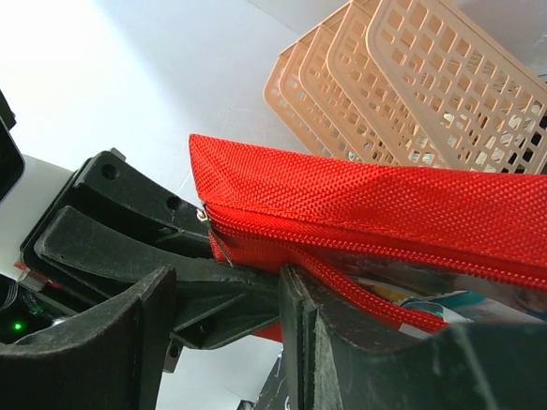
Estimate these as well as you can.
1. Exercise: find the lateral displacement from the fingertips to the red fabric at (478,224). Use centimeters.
It comes to 7.0 centimeters to the right.
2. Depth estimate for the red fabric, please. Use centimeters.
Close to 9.8 centimeters.
